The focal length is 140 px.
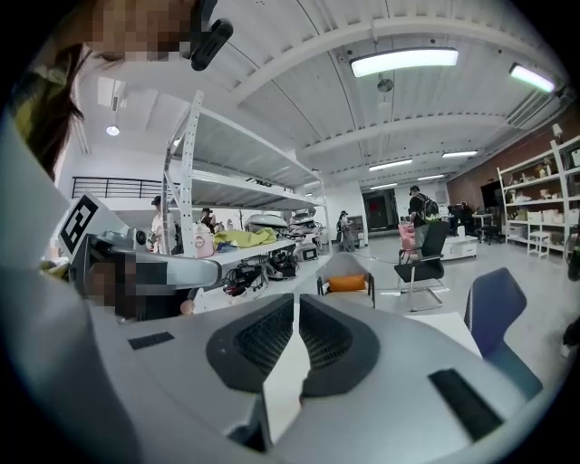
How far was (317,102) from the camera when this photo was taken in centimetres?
160.9

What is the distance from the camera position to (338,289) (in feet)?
4.06

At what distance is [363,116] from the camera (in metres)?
1.87

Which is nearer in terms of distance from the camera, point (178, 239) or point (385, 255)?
point (178, 239)

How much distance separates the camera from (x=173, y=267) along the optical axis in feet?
0.29

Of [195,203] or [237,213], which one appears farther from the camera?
[237,213]

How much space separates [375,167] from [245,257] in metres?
3.99

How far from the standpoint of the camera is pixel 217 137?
0.82 m

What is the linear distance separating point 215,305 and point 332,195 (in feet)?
18.24

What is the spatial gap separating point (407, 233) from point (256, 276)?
3409mm

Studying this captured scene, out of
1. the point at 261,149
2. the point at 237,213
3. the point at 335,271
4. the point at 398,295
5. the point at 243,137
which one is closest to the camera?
the point at 243,137

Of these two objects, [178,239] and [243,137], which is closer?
[243,137]

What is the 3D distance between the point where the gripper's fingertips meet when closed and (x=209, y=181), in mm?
730

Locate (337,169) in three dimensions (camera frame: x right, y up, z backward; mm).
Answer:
(1480, 1992, -4351)

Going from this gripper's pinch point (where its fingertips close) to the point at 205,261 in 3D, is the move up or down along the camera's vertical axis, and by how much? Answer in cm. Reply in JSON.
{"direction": "up", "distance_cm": 2.3}

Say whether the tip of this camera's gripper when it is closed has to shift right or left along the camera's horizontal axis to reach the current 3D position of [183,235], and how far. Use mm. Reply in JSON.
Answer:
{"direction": "left", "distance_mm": 464}

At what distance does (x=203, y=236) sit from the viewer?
23.48 inches

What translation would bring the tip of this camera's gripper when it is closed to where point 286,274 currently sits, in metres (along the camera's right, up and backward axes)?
(-0.060, -0.365, -1.097)

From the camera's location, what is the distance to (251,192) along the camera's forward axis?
1.05m

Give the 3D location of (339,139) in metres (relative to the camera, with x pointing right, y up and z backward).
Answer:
(0.938, 1.854, -2.476)

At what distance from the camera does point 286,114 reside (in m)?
1.81

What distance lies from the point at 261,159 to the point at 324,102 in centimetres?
146.9

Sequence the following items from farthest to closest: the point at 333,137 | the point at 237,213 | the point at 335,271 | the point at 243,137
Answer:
the point at 237,213
the point at 333,137
the point at 335,271
the point at 243,137

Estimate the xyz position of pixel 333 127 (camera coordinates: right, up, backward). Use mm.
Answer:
(758, 1929, -2213)

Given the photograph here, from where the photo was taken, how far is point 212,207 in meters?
1.17

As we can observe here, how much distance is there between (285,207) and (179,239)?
1917 millimetres

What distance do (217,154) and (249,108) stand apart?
47.22 inches
